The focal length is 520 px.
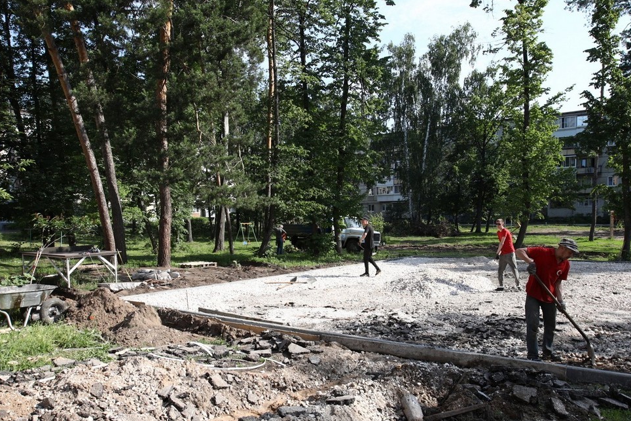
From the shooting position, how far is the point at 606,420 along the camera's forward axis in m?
4.77

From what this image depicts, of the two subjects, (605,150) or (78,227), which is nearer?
(78,227)

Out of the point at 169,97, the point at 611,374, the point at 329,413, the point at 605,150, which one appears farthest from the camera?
the point at 605,150

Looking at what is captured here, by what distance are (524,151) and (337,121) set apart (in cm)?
796

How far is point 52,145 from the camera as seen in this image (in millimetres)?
22864

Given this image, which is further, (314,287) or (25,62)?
(25,62)

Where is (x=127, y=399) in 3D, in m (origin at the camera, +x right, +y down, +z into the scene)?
(-1.86, 1.87, 4.94)

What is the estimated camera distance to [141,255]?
2450 cm

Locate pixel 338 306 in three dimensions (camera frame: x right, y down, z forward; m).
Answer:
(0.49, 2.08, 10.99)

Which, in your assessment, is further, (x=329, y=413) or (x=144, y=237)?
(x=144, y=237)

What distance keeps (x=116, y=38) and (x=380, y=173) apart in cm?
1266

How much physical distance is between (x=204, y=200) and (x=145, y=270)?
12.1 feet

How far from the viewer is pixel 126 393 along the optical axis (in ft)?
16.5

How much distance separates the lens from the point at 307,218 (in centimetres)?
2215

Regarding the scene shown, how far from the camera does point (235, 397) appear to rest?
536cm

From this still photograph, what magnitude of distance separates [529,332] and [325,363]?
2689mm

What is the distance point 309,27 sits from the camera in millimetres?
23338

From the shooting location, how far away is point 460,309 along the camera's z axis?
34.0 feet

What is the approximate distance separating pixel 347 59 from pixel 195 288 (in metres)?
13.7

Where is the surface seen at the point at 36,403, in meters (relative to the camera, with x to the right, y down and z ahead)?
(-2.71, 1.87, 4.81)

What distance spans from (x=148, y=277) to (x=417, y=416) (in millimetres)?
11338

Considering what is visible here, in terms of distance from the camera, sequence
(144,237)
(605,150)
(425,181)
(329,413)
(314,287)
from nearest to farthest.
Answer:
(329,413)
(314,287)
(605,150)
(144,237)
(425,181)

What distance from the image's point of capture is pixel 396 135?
4324cm
